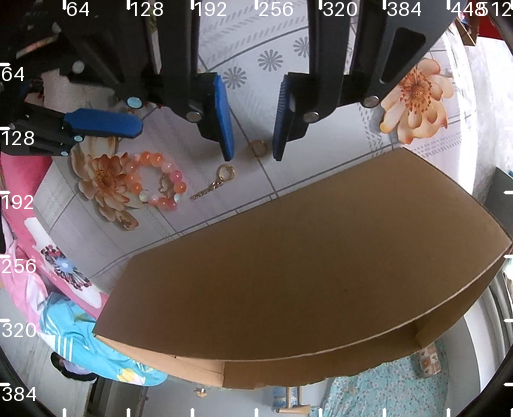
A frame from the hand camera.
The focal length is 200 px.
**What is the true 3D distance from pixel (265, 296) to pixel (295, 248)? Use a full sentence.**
The real-world distance between pixel (265, 296) and pixel (295, 248) is approximately 1.1 inches.

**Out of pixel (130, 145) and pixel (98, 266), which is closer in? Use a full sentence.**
Of pixel (130, 145) and pixel (98, 266), the lower depth value goes to pixel (130, 145).

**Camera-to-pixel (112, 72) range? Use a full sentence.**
The range from the camera to pixel (112, 72) is 1.8 inches.

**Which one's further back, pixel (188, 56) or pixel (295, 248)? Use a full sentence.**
Between pixel (188, 56) and pixel (295, 248), the one lying at greater depth is pixel (295, 248).

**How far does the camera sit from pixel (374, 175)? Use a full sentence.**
Measured from the camera, pixel (374, 175) is 4.3 inches away.

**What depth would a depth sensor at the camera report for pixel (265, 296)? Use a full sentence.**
Pixel (265, 296) has a depth from the camera of 3.0 inches.

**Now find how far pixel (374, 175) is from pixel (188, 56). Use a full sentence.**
Between pixel (188, 56) and pixel (374, 175), the distance is 4.7 inches.

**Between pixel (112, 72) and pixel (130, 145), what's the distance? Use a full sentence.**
The direct distance between pixel (112, 72) and pixel (130, 145) works out to 3.8 inches.

